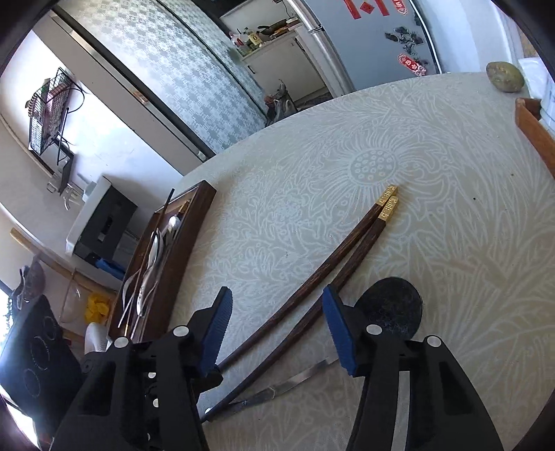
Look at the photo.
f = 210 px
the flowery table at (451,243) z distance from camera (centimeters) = 10.1
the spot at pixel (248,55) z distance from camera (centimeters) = 143.9
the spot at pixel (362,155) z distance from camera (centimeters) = 18.5
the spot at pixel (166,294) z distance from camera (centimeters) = 22.1
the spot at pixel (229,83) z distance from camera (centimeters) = 126.8
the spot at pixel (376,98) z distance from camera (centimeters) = 22.7
